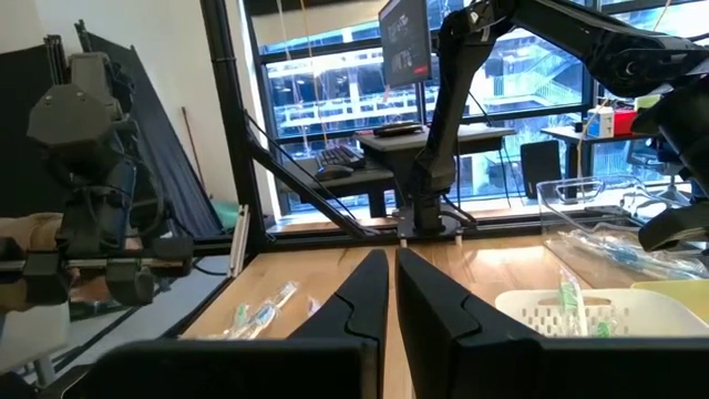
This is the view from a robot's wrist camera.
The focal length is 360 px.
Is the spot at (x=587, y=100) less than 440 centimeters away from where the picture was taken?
Yes.
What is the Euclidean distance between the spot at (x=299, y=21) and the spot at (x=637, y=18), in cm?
~304 centimeters
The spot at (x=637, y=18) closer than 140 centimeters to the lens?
No.
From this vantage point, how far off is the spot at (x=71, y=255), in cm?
The camera is 30 centimeters from the spot at (x=71, y=255).
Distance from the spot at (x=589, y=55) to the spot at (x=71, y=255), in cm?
It comes to 54 centimeters.
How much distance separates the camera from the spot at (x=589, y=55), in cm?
38 centimeters.
